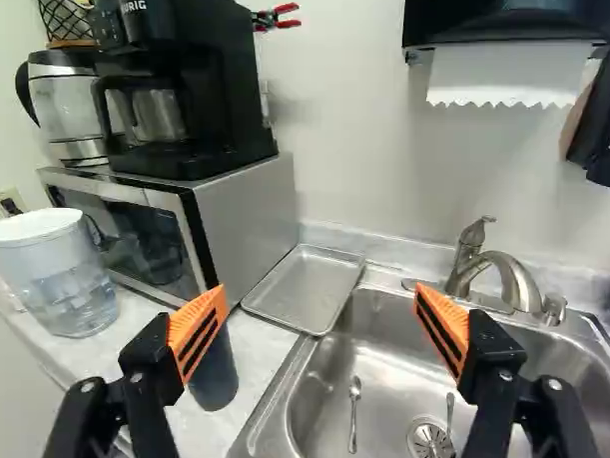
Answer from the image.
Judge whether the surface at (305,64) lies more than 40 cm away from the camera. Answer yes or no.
yes
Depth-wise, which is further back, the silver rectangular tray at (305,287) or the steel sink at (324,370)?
The silver rectangular tray, it's more distant.
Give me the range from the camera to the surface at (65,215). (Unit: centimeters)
Looks like 49.6 cm.
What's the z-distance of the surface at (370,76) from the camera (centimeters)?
Close to 57.2 cm.
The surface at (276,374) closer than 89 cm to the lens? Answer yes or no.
yes
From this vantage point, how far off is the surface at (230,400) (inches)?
That's 15.6 in.
